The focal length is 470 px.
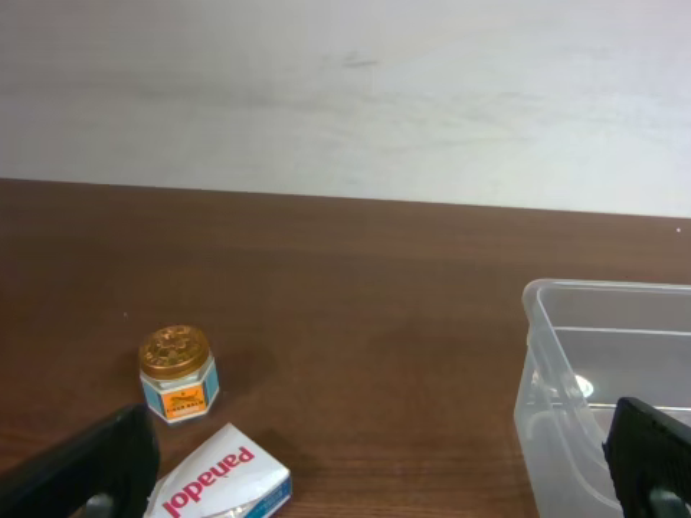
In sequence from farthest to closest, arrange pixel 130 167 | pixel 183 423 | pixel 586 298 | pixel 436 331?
pixel 130 167 > pixel 436 331 > pixel 183 423 > pixel 586 298

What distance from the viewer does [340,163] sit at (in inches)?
24.14

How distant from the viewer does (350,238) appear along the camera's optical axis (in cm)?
53.1

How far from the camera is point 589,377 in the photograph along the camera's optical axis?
0.29 meters

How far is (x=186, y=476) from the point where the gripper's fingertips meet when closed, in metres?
0.18

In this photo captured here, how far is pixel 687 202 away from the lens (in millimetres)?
594

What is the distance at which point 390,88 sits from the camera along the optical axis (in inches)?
22.10

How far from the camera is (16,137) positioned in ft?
2.08

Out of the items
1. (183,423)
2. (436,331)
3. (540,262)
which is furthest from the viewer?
(540,262)

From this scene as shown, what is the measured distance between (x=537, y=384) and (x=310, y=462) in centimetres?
14.0

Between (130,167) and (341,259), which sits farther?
(130,167)

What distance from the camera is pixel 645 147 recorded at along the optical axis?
0.56 metres

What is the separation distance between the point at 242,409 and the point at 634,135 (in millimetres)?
559

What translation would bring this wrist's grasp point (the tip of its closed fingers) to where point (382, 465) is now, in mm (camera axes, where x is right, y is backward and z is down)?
(14, -182, 89)

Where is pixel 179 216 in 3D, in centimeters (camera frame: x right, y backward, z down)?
(-19.3, -56.7, -5.0)

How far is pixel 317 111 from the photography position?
1.914ft

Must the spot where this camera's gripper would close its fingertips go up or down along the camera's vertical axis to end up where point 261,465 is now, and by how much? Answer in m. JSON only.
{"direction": "down", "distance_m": 0.072}

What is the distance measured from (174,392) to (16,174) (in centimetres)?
54.2

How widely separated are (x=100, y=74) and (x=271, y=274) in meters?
0.35

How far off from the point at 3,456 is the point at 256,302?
7.67 inches

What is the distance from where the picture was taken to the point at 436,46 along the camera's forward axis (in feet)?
1.75

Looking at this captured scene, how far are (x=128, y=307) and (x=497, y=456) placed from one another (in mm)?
314

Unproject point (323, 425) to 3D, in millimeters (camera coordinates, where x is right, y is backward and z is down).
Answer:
(-14, -302, 107)

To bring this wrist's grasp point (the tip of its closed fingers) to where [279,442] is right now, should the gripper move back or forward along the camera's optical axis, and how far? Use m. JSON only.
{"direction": "forward", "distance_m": 0.196}

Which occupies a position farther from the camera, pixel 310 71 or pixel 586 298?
pixel 310 71

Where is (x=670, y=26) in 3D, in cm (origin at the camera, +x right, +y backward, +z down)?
(37.0, -49.7, -26.6)

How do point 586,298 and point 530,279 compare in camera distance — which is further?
point 530,279
